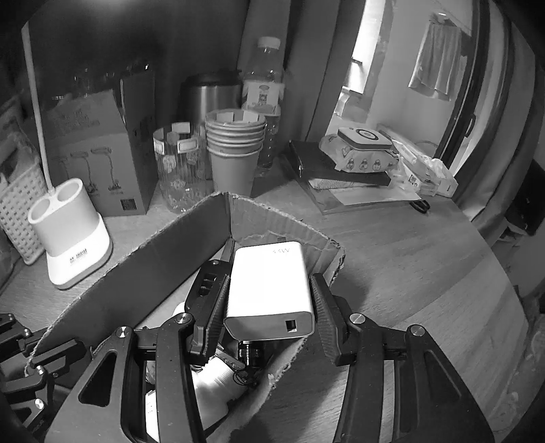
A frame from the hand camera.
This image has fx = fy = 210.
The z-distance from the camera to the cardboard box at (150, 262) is 14.8 centimetres.
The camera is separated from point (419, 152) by 155.4 centimetres.
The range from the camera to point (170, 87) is 23.4 centimetres.
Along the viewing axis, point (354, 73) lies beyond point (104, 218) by 139.8 centimetres.
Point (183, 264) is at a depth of 18.4 centimetres.
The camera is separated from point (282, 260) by 12.1 centimetres.
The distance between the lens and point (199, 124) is 24.9 centimetres.
